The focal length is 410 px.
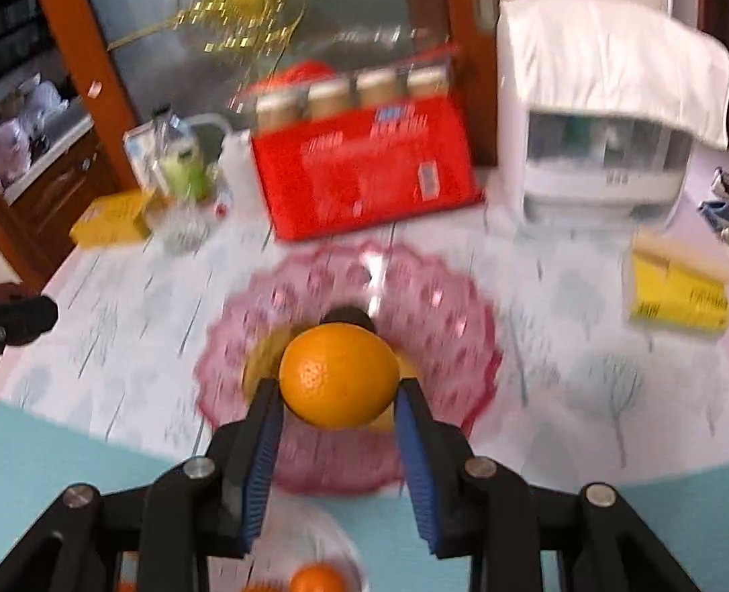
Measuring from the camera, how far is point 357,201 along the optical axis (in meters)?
0.52

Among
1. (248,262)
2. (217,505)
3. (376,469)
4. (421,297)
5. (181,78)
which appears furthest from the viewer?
(181,78)

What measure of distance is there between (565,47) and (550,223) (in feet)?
0.79

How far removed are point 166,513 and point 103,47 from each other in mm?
818

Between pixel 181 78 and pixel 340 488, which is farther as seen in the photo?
pixel 181 78

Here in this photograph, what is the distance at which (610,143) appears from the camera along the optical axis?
1.301ft

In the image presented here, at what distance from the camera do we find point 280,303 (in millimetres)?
439

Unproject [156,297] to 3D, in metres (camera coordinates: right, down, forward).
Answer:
(-0.300, 0.003, 0.540)

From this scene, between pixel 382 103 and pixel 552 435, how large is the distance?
1.406ft

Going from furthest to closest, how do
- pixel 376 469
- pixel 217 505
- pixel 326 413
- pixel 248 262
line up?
1. pixel 248 262
2. pixel 376 469
3. pixel 326 413
4. pixel 217 505

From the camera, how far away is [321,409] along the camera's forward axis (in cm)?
10.8

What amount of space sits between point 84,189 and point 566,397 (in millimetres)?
1818

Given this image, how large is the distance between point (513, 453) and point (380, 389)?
0.28 m

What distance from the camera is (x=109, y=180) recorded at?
5.061 feet

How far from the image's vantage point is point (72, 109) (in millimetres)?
1316

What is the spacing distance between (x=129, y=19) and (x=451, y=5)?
54.7cm

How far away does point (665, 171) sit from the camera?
393 mm

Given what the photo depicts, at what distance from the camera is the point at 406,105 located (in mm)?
477

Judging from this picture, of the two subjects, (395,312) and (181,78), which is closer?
(395,312)

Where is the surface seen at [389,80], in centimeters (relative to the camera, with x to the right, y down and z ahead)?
(3.5, -27.8, 47.9)

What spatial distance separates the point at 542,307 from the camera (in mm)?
436

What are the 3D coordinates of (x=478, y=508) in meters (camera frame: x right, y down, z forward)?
(0.024, 0.043, 0.073)

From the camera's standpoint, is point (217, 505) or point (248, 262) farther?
point (248, 262)
